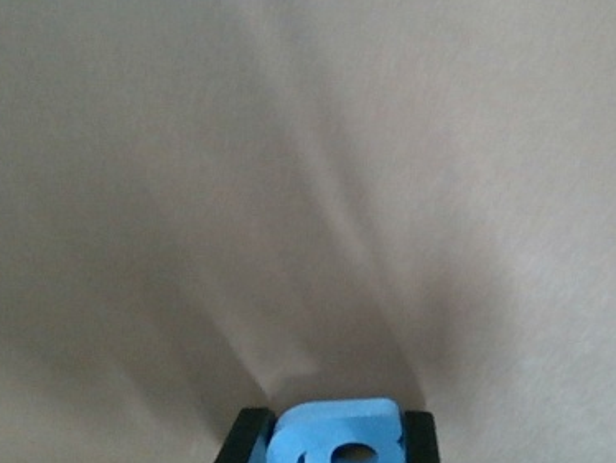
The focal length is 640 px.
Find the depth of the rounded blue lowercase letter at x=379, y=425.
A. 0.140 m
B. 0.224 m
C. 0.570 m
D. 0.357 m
A.
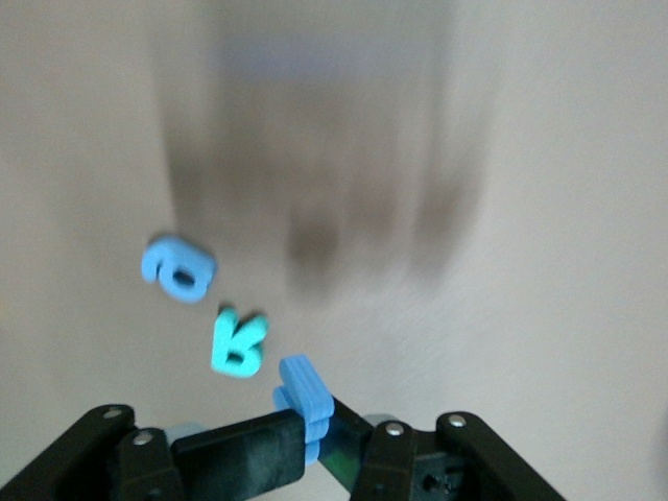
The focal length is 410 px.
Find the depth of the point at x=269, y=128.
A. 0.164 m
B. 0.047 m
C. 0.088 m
A.
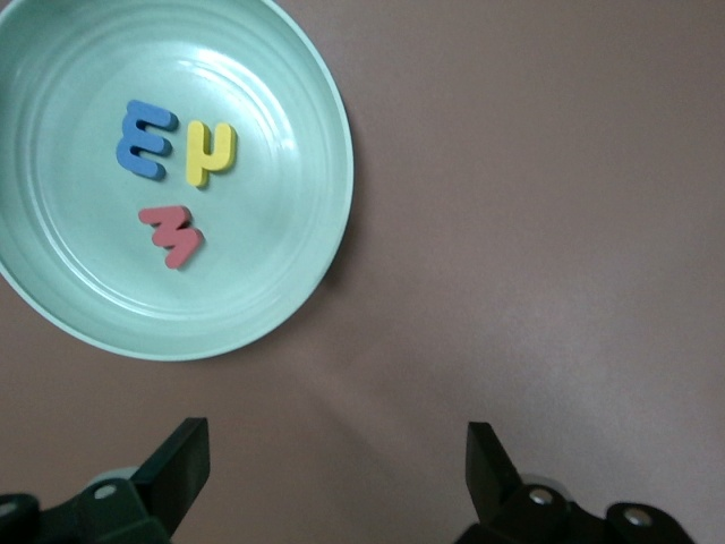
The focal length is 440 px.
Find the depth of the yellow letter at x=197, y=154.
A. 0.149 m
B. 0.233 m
B.
